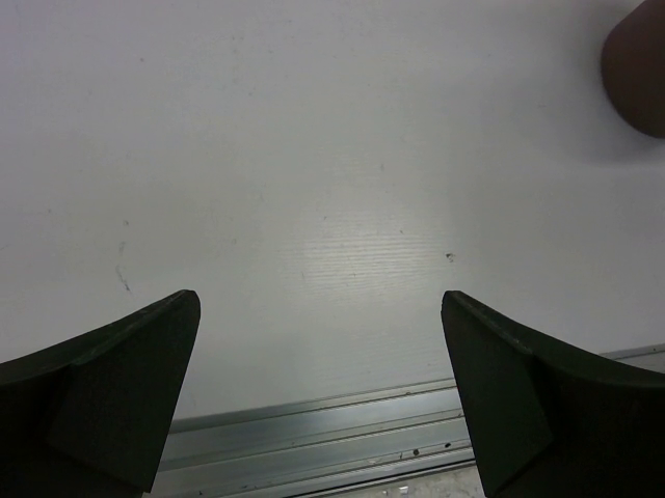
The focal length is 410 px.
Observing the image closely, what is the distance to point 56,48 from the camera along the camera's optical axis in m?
0.355

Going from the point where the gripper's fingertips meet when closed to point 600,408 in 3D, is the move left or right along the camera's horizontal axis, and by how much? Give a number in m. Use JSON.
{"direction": "right", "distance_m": 0.046}

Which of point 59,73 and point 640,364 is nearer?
point 59,73

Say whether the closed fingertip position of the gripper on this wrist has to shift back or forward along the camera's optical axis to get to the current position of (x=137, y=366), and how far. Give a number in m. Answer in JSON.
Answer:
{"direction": "back", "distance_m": 0.045}

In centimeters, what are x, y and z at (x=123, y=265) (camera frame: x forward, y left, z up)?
(34.0, 17.9, -0.9)

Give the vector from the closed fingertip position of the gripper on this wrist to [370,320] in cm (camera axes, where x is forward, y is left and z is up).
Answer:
(22.3, -3.8, -4.4)

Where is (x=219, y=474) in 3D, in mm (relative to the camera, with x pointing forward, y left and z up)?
(332, 95, -182)

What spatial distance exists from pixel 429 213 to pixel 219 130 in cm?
21.4

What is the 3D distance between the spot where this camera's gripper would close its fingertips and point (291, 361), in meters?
0.222

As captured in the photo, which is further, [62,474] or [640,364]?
[640,364]

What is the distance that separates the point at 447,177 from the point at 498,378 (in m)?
0.335

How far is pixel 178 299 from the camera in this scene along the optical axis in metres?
0.133

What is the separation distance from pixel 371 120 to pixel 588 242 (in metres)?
0.264

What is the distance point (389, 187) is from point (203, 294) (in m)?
0.199

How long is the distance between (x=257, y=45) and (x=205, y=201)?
0.164m

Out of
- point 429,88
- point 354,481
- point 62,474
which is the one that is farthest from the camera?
point 429,88

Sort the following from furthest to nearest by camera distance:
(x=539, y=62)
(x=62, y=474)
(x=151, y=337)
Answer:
(x=539, y=62) → (x=151, y=337) → (x=62, y=474)

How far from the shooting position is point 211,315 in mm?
348

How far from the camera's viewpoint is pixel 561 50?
0.458 meters

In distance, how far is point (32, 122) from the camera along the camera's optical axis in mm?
343

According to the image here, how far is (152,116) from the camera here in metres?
0.362

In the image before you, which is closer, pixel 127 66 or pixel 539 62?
pixel 127 66

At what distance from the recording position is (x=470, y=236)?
0.404 m

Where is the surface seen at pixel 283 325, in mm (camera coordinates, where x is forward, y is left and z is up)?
(358, 46, -62)

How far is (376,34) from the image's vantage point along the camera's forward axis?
41.6 cm

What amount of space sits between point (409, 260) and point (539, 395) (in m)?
0.312

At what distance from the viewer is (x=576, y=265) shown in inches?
16.60
